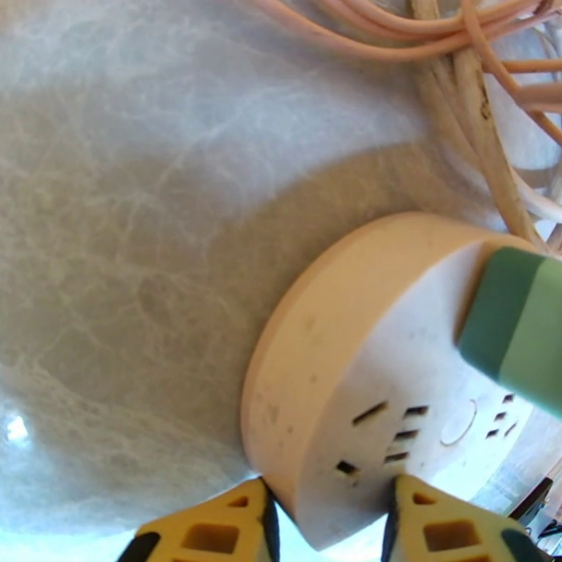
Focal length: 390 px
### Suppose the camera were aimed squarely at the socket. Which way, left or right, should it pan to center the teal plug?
right

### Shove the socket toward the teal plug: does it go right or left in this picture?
right

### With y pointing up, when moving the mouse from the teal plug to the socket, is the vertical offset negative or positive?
negative

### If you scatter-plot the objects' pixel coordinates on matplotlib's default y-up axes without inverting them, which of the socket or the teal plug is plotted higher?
the socket

